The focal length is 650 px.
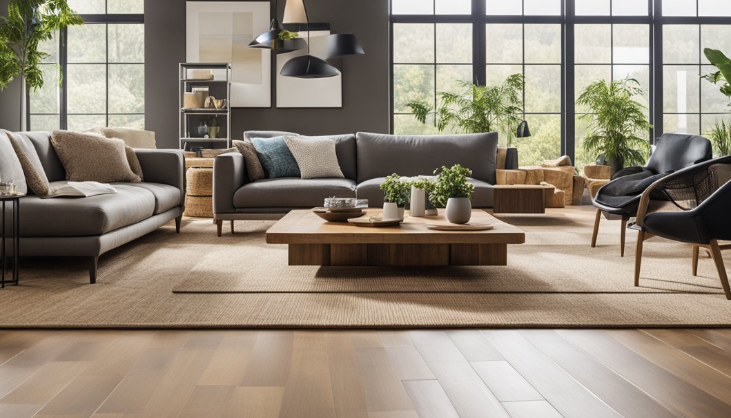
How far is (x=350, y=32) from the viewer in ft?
26.1

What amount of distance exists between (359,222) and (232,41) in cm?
513

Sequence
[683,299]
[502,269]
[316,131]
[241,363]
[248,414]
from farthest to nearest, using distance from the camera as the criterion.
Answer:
[316,131] → [502,269] → [683,299] → [241,363] → [248,414]

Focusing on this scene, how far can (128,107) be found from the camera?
807 centimetres

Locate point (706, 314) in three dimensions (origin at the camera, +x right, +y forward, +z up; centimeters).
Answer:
(138, 266, -43)

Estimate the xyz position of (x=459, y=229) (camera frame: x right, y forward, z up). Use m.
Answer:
(0.47, 3.27, -0.10)

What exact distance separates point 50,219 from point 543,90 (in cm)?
667

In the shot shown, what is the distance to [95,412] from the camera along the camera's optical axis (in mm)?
1618

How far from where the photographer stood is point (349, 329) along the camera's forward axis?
2.46 metres

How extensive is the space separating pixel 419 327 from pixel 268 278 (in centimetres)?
117

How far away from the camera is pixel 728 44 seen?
846cm

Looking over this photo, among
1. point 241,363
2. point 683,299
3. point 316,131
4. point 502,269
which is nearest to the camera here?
point 241,363

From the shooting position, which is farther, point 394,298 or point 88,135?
point 88,135

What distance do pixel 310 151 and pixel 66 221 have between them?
107 inches

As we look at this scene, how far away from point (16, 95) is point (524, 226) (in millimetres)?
6101

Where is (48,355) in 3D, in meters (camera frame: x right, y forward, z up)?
(-1.04, 2.11, -0.48)

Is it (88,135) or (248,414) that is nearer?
(248,414)

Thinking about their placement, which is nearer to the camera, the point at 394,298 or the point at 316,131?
the point at 394,298

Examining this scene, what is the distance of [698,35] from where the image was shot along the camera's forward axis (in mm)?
8507

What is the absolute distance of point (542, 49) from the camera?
8.47 metres

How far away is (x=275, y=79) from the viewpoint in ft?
26.3

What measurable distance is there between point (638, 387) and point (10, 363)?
1.90m

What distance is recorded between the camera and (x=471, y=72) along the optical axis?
8420 millimetres
